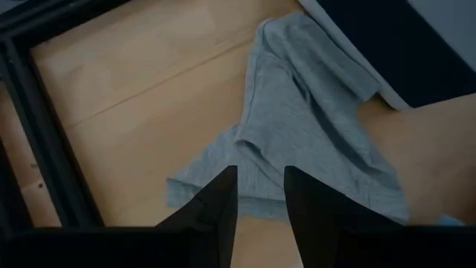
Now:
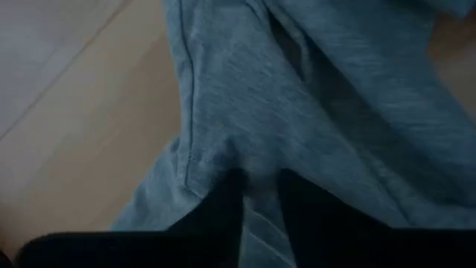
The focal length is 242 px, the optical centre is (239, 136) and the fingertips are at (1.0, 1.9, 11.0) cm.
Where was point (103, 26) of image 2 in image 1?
[200, 63]
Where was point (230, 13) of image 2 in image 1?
[276, 70]
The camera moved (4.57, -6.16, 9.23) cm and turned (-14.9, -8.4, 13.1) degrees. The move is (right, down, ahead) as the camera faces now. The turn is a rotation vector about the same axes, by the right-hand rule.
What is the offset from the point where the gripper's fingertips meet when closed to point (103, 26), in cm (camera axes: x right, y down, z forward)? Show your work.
In image 1: (200, 63)
Lens distortion: small
With the camera's turn undone = (200, 63) rotated by (14.9, 8.4, -13.1) degrees = (209, -2)
Disparity in x = 209 - 103 = 106 px
Pixels from centre = 209 - 239 = -30 px
Depth = (focal length × move right - pixels from centre × move ahead) / disparity = (242 × 4.57 - (-30) × 9.23) / 106 = (1105.94 - (-276.9)) / 106 = 1382.84 / 106 = 13.0 cm
Right of the camera = (x - centre x) × depth / focal length = (103 - 239) × 13.0 / 242 = -7.3 cm
Down from the camera = (y - centre y) × depth / focal length = (26 - 136) × 13.0 / 242 = -5.9 cm
From the fingertips = (right, down, depth) - fingertips = (-7.3, -5.9, 13.0) - (1.0, 1.9, 11.0) = (-8.3, -7.8, 2.0) cm
Between the fingers? no
